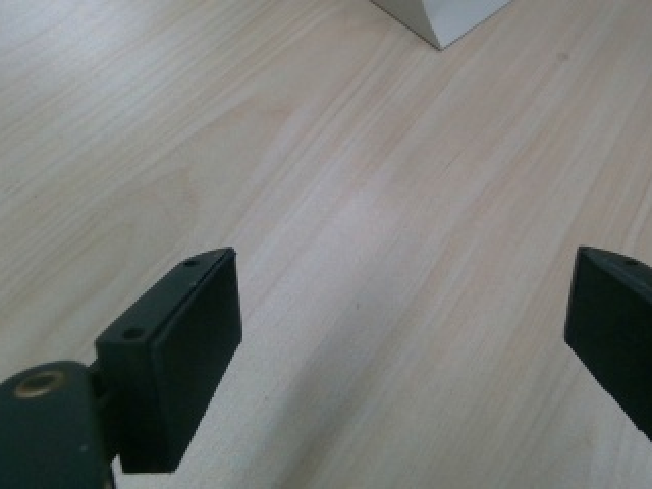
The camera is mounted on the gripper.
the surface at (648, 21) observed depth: 9.2 inches.
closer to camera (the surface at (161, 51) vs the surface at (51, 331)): The surface at (51, 331).
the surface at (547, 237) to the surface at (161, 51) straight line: 7.7 inches.
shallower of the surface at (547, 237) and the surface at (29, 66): The surface at (547, 237).
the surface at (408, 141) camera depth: 7.7 inches.
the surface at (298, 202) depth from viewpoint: 7.2 inches.
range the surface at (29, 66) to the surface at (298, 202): 5.6 inches.
